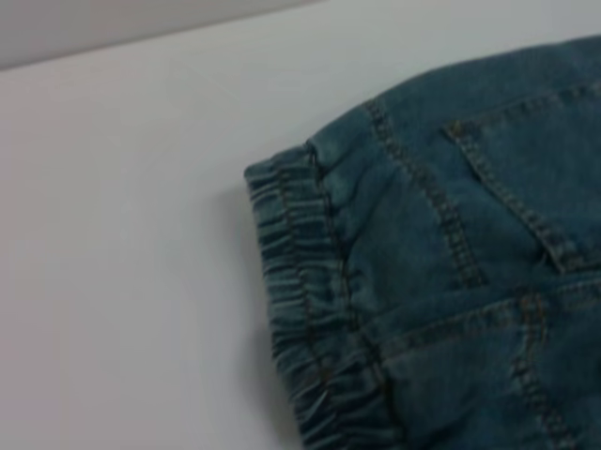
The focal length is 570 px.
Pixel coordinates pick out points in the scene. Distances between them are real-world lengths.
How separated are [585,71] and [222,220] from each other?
9.45 inches

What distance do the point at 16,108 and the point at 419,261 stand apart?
0.937 ft

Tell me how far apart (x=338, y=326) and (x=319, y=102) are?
17.0 cm

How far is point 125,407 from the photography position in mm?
268

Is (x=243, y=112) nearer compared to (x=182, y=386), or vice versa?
(x=182, y=386)

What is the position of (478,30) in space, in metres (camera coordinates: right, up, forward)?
(0.133, 0.143, 0.419)

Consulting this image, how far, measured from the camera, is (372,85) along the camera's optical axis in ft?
1.266

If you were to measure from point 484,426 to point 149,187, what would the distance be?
0.225 metres

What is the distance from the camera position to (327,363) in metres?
0.259

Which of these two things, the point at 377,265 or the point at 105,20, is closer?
the point at 377,265

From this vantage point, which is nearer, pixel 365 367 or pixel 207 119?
pixel 365 367

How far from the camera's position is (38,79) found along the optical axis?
405 mm

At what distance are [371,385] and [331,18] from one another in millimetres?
293

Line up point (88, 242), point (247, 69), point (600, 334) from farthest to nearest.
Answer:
point (247, 69) > point (88, 242) > point (600, 334)

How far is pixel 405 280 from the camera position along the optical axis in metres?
0.274

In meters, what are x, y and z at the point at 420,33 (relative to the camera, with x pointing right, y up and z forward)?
(0.092, 0.143, 0.422)

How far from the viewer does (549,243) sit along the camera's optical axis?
281 millimetres

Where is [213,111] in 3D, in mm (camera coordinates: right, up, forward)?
(-54, 78, 384)

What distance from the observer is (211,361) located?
0.279m

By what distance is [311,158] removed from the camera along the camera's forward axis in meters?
0.306

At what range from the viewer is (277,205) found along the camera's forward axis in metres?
0.295

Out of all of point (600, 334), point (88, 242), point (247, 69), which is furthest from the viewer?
point (247, 69)

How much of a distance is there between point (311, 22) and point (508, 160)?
0.649 feet
